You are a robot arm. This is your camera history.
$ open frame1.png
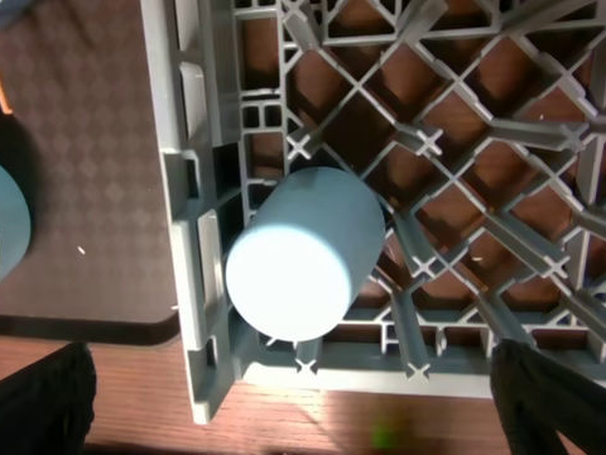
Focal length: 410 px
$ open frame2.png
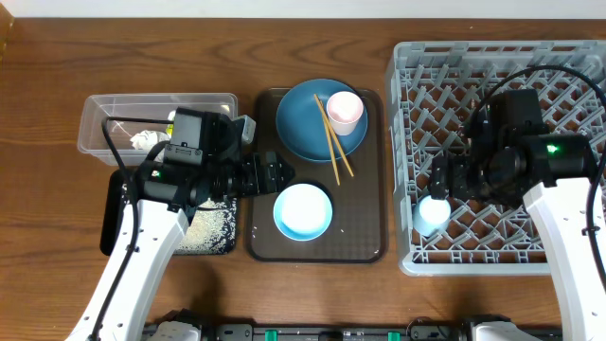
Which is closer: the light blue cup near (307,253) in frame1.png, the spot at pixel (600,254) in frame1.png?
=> the light blue cup near (307,253) in frame1.png
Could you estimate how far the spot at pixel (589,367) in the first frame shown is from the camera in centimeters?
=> 26.4 centimetres
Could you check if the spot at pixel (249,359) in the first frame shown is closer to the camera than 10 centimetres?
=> no
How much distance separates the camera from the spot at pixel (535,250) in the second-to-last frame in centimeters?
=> 18.3 centimetres
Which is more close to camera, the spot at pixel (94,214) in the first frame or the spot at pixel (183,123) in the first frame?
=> the spot at pixel (183,123) in the first frame
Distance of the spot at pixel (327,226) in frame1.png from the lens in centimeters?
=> 17.8 centimetres
